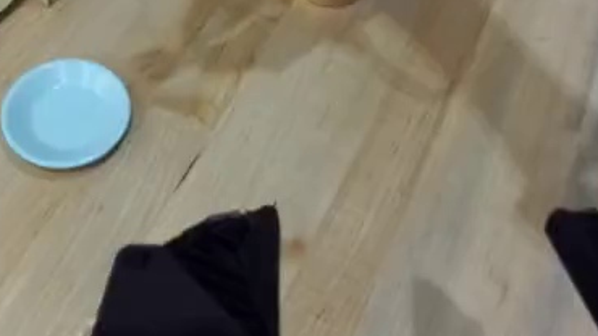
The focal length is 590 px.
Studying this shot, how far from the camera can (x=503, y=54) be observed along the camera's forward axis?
0.441 meters

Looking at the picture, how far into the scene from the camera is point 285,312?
0.340 meters

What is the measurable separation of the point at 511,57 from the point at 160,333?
383mm

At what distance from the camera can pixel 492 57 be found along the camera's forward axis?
17.29 inches

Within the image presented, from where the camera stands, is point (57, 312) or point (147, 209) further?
point (147, 209)

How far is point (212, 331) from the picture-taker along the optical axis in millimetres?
129

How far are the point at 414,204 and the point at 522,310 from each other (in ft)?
0.296

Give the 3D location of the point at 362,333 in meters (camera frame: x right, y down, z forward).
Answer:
(0.037, 0.096, 0.340)

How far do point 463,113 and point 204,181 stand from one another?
18.5 centimetres

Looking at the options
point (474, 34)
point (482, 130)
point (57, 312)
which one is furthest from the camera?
point (474, 34)

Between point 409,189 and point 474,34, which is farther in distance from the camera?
point 474,34

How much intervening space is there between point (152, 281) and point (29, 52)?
308 mm

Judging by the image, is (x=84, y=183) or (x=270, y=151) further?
(x=270, y=151)

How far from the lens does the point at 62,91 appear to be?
0.376 metres

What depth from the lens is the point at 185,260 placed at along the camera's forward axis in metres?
0.151

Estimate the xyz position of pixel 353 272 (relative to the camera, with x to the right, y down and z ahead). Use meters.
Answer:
(0.033, 0.063, 0.355)

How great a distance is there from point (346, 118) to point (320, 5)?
9.6 cm

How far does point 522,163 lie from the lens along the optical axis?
403mm

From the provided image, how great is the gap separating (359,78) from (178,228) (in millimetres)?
165

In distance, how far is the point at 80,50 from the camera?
39.7cm

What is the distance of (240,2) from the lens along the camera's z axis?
0.431 m

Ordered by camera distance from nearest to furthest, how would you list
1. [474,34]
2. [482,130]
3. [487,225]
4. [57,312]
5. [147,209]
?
[57,312] → [147,209] → [487,225] → [482,130] → [474,34]

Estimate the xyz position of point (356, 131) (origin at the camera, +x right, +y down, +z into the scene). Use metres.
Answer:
(0.038, -0.024, 0.398)
